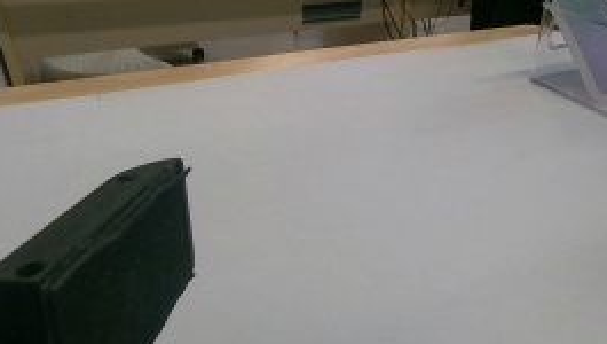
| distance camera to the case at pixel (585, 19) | 40 centimetres |
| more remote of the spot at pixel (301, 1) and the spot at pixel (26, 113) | the spot at pixel (301, 1) |
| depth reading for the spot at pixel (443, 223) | 26 centimetres |
